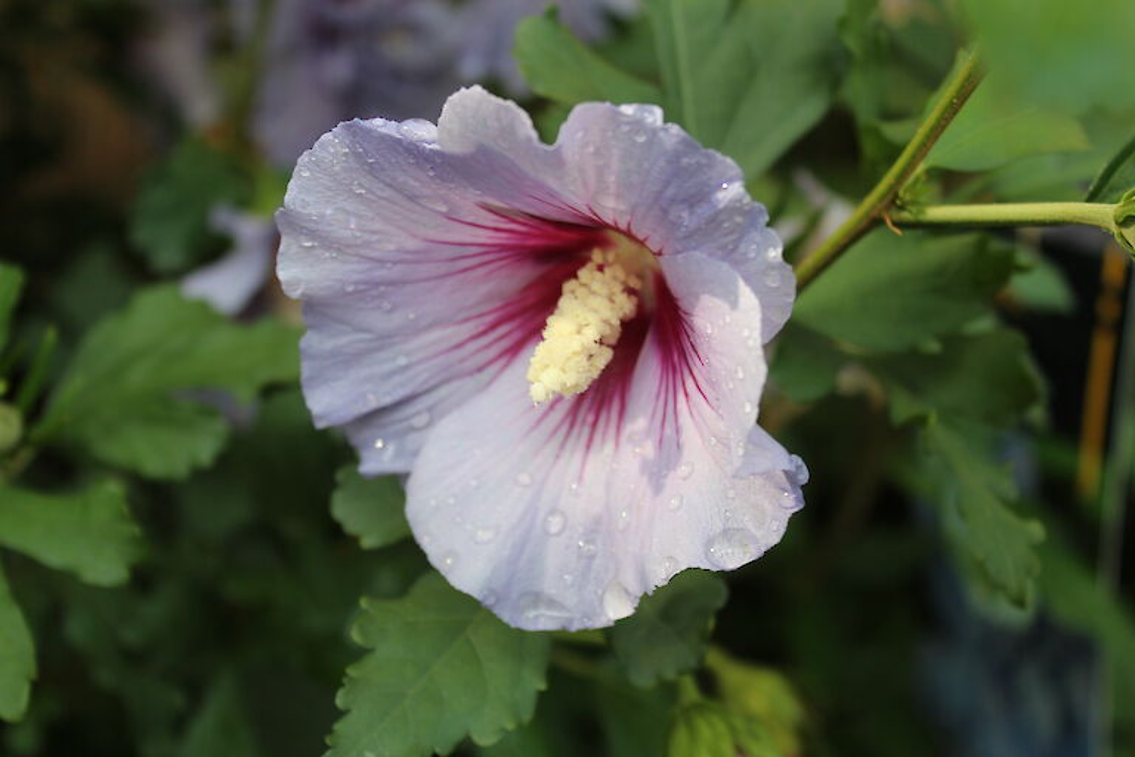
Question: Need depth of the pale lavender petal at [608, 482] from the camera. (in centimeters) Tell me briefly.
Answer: The pale lavender petal at [608, 482] sits about 27.8 cm away.

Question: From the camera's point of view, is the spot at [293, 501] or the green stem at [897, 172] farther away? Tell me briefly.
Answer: It would be the spot at [293, 501].

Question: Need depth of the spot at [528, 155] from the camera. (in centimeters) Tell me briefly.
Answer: 25.8 cm from the camera.

